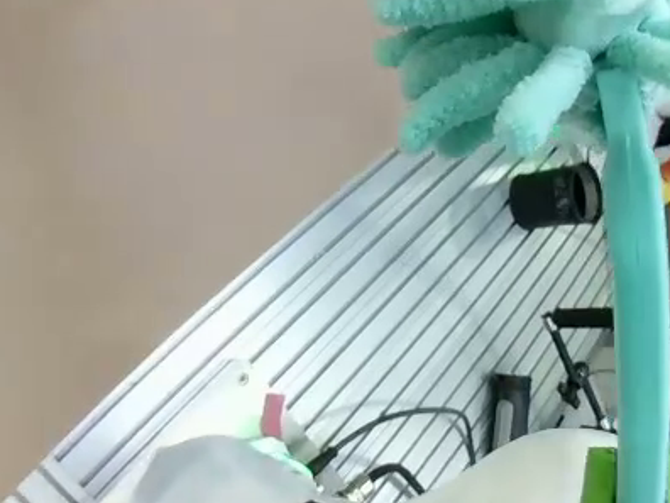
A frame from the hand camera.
depth of the surface at (631, 126) Answer: 10.7 centimeters
depth of the surface at (638, 402) Answer: 10.2 centimeters
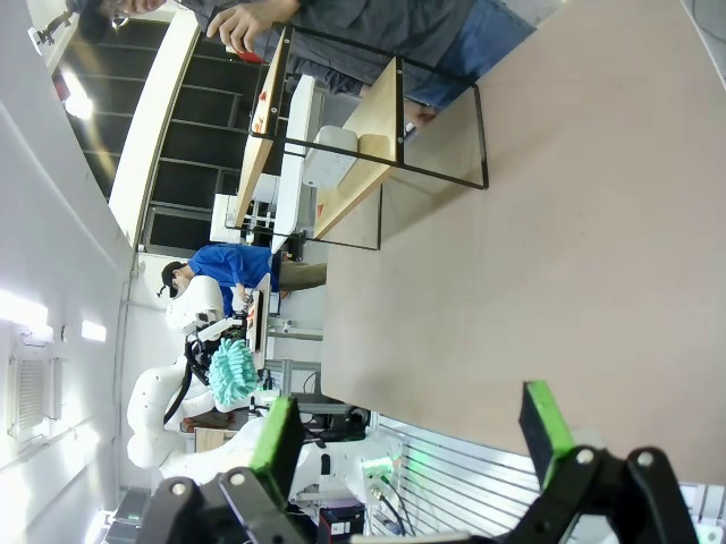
depth of the surface at (140, 175) Answer: 502.9 centimeters
depth of the duster at (233, 367) Answer: 67.4 centimeters
